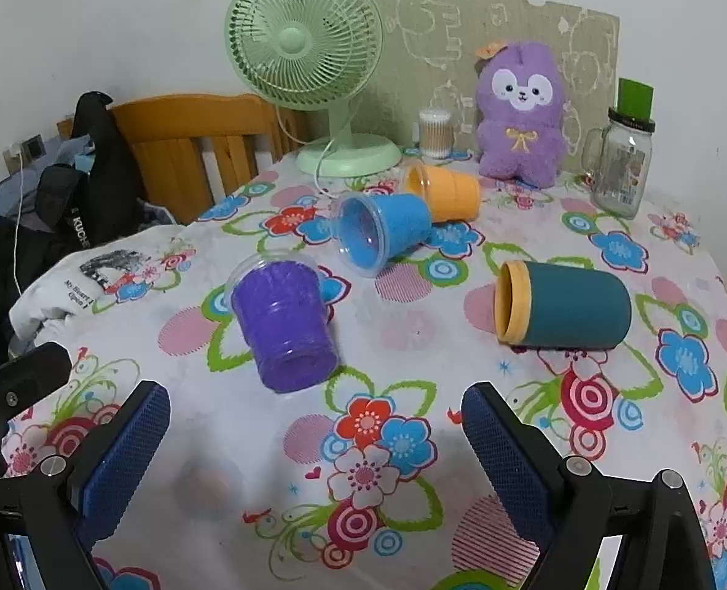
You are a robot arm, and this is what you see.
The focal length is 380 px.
Looking at this photo, what's the depth of the spot at pixel 126,325? Give it in centimetres. Roughly is fine.
Roughly 32 centimeters from the viewpoint.
Length of the straight line joining the spot at pixel 383,582 and the spot at pixel 126,325? Give it in centimetres. Roughly is fine.
I'd say 32 centimeters.
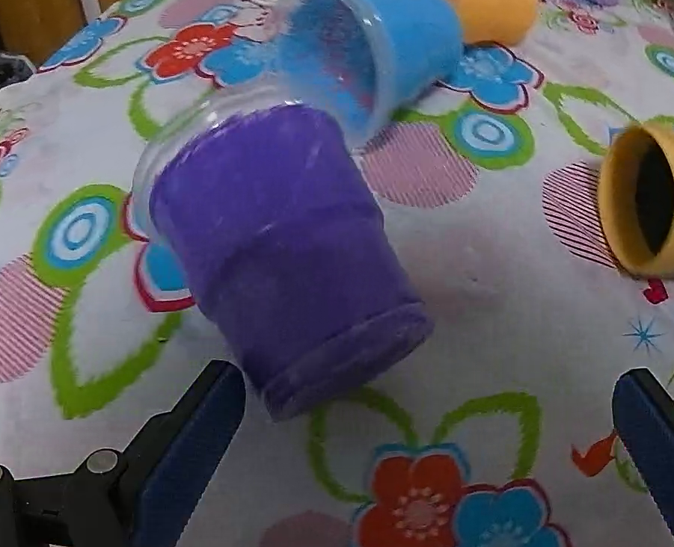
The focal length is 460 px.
Looking at this photo, what's the depth of the spot at pixel 239,338? Give it in centimetres. Roughly is fine.
Roughly 12 centimeters from the viewpoint.
Length of the straight line joining the spot at pixel 517,253 and the spot at pixel 518,183? Give it in centimetres. Roughly is fine.
I'd say 4 centimeters.
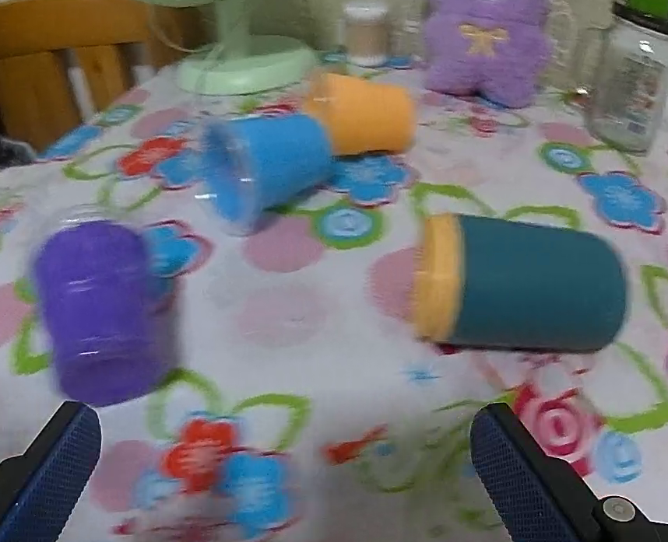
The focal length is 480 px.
Looking at this photo, what's the depth of the spot at pixel 462,127? Give it in centimetres. Roughly is fine.
Roughly 42 centimeters from the viewpoint.
Length of the straight line joining the spot at pixel 297,276 and the spot at pixel 209,85? Give it in centimetres. Roughly is fine.
I'd say 32 centimeters.
